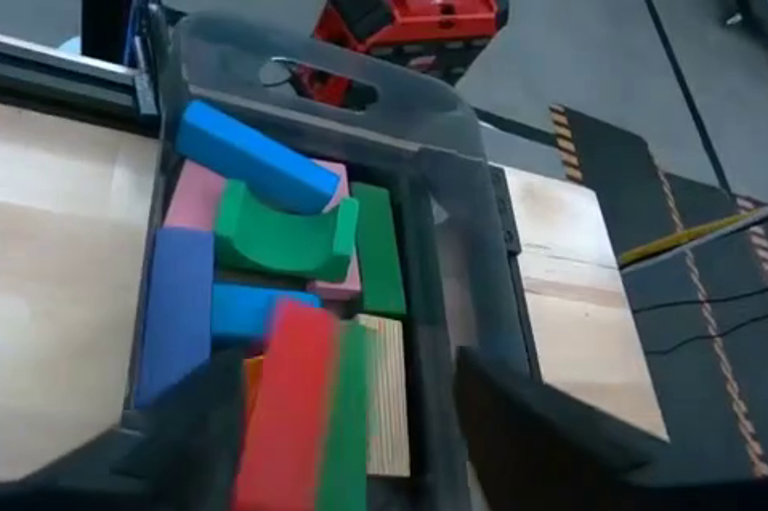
How much space is there between your fingertips and the pale wooden block seen at (387,418)? Answer in m.
0.133 m

Figure out whether the pink block seen at (198,185) lies left or right of the hand.
Left

Along the approach vector, what's the offset from the TCP to the pink block seen at (198,185)? Answer in m.
0.138 m

Vertical misalignment, gripper frame, to the pink block seen at (198,185): how much and which way? Answer in m.
Up by 0.016 m

